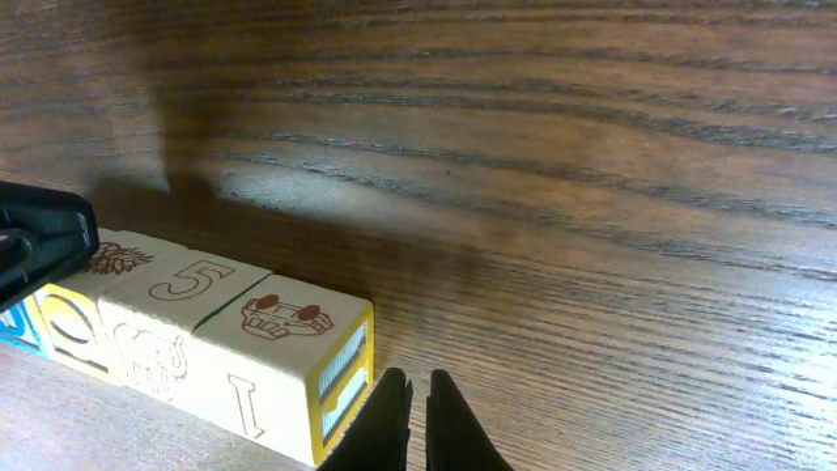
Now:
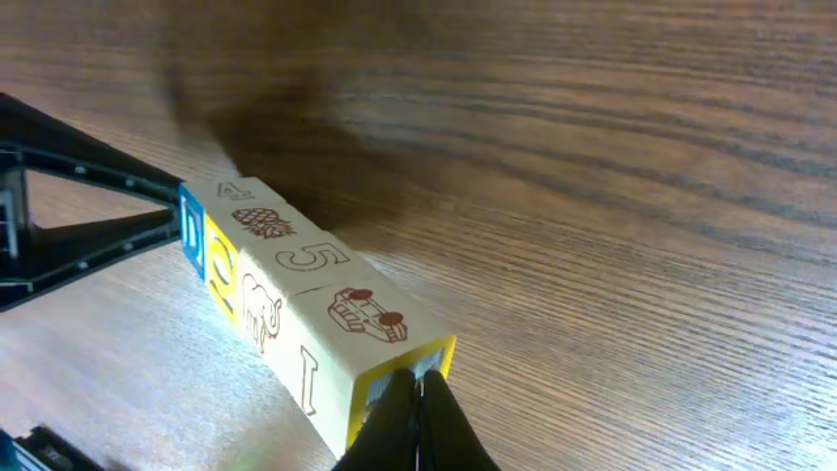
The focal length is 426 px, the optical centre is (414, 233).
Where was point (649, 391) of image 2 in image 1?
[579, 441]
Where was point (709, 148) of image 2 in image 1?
[604, 122]
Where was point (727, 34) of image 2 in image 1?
out of view
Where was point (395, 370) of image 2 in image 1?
on the gripper
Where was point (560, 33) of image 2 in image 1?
out of view
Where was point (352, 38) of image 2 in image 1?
[133, 22]
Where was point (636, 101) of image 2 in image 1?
[496, 65]
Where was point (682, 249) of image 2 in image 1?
[589, 264]
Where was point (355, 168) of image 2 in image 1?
[184, 193]
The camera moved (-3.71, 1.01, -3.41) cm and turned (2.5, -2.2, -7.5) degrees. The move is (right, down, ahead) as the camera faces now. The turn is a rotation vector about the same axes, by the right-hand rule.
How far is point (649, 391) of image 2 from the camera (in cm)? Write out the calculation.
Match in image 1: (579, 441)
Lens distortion: small
Corrected for the turn = (579, 441) rotated by (-2.5, 2.2, 7.5) degrees = (571, 490)
Shift in y = 490 - 391 = 99 px
Pixels from centre = 490 - 233 = 257 px
Depth = (focal length * move down - pixels from centre * move ahead) / shift = (426 * 1.01 - 257 * (-3.41)) / 99 = (430.26 - (-876.37)) / 99 = 1306.63 / 99 = 13.2 cm
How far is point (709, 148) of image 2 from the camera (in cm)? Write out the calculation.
Match in image 1: (604, 122)
Lens distortion: small
Corrected for the turn = (604, 122) rotated by (-2.5, 2.2, 7.5) degrees = (634, 167)
Shift in x = 634 - 709 = -75 px
Pixels from centre = 634 - 414 = 220 px
Depth = (focal length * move right - pixels from centre * move ahead) / shift = (426 * (-3.71) - 220 * (-3.41)) / (-75) = (-1580.46 - (-750.2)) / (-75) = -830.26 / (-75) = 11.1 cm
